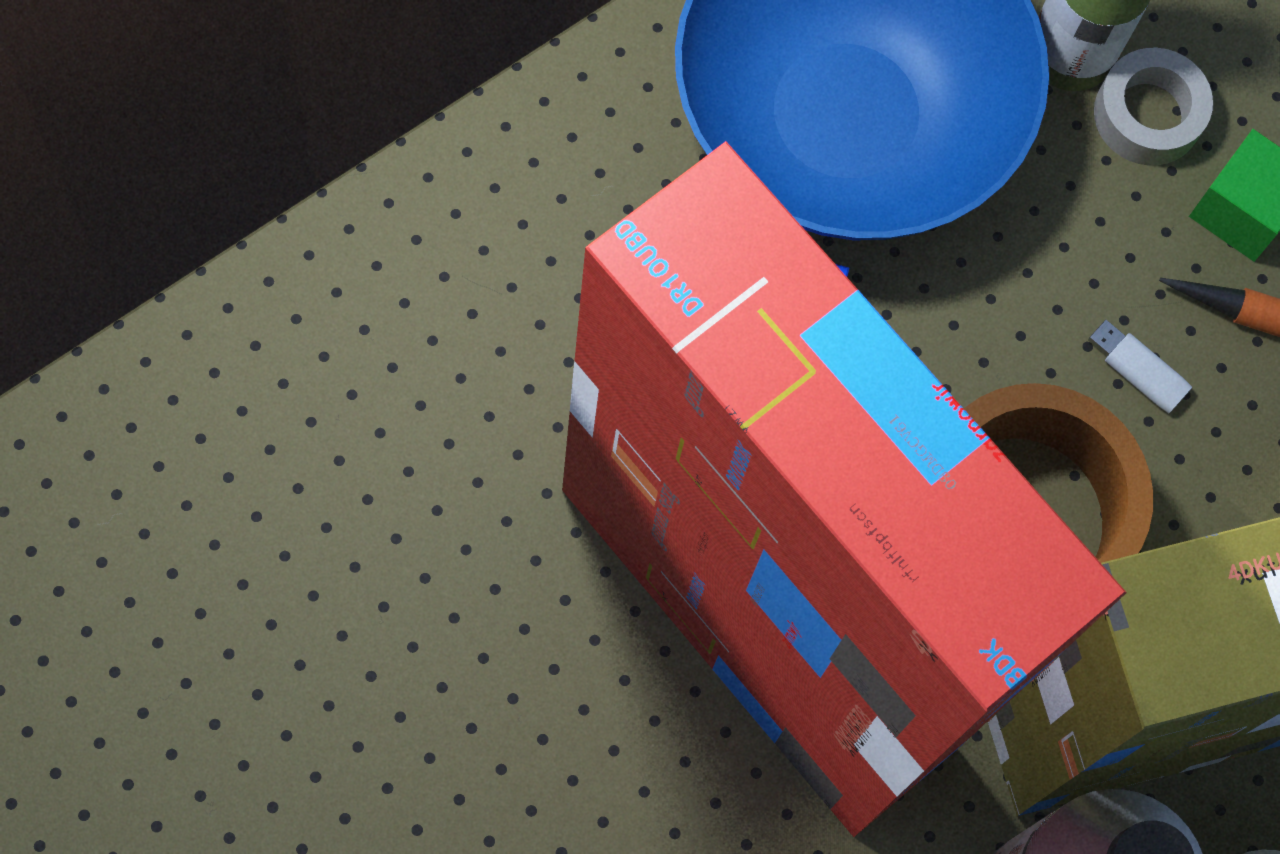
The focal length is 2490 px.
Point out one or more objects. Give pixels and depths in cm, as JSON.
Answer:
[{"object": "box", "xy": [808, 493], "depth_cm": 79.6}, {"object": "block", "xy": [1245, 198], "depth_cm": 112.6}]

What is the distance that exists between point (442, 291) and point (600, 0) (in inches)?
23.65

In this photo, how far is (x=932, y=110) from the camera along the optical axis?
1165 mm

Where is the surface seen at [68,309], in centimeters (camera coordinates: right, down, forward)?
(-35.5, -7.3, 154.7)

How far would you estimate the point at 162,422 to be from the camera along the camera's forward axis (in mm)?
1106

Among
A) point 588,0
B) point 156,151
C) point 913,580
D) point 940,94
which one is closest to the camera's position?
point 913,580

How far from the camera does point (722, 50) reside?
3.773 ft

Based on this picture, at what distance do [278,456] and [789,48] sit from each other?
30.7 centimetres

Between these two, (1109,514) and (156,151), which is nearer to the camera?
(1109,514)

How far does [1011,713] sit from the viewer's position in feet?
3.419

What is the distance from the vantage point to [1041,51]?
112.0cm

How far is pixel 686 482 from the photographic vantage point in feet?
2.980

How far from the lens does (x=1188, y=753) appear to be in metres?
1.005

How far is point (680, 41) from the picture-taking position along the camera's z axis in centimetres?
111.1

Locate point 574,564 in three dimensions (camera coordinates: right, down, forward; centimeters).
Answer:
(-2.9, 6.1, 109.8)

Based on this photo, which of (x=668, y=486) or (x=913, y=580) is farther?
(x=668, y=486)

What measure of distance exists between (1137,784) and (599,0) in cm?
78.5

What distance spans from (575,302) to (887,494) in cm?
36.2
